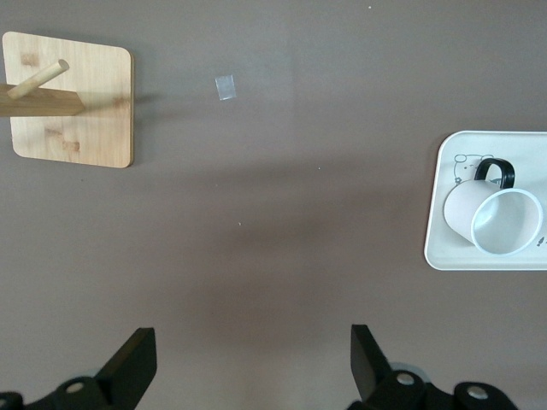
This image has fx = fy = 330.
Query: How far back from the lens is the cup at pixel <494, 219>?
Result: Around 51.0 centimetres.
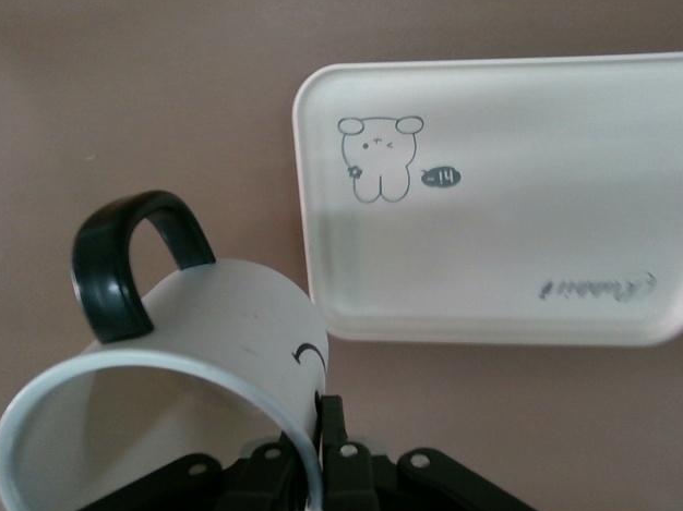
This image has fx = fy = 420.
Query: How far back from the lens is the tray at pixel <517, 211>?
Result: Around 30.4 centimetres.
